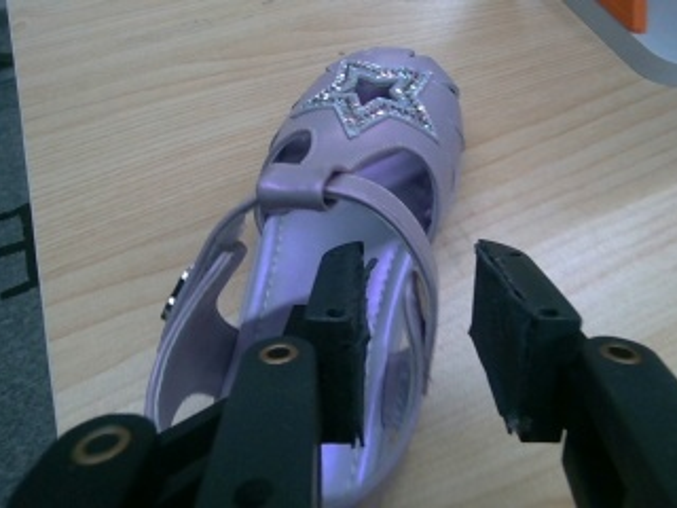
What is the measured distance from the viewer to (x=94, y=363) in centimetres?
16.7

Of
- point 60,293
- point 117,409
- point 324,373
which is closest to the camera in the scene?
point 324,373

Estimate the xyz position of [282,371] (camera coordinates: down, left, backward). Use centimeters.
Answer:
(1.7, 0.8, -6.7)

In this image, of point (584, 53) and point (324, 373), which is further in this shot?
point (584, 53)

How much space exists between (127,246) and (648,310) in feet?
0.652

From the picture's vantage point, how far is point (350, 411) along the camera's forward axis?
2.97 inches

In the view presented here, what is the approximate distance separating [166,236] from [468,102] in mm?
144

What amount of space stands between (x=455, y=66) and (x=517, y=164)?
6.2 centimetres

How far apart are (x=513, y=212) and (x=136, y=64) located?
0.634 feet

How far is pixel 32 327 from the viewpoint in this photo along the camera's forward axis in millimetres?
915

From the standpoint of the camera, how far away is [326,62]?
226 mm

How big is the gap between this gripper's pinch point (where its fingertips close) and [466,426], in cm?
6.4

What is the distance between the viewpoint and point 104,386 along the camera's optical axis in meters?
0.163

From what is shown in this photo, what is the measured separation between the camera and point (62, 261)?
18.6cm

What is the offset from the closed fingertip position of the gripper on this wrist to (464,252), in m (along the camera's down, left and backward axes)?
(-0.008, -0.031, -0.062)

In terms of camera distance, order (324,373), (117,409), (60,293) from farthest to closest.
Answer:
(60,293) > (117,409) > (324,373)

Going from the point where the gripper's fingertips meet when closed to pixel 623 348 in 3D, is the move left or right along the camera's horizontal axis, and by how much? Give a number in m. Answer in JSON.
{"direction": "right", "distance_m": 0.025}

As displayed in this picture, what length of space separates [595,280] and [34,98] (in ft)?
0.854

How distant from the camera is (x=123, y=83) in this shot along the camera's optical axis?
0.746 feet

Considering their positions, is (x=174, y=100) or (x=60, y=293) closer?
(x=60, y=293)

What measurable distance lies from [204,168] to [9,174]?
1.121 meters

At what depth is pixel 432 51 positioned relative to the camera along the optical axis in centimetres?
22.5

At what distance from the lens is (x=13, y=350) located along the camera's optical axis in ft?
2.948

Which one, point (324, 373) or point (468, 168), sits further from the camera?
point (468, 168)

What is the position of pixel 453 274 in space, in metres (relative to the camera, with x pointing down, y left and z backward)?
(0.008, -0.044, -0.171)

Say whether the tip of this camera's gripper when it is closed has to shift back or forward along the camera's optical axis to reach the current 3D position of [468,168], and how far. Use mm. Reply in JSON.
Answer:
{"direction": "forward", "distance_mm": 79}

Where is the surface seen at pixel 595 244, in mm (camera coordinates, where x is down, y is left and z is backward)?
(-4, -100, -172)
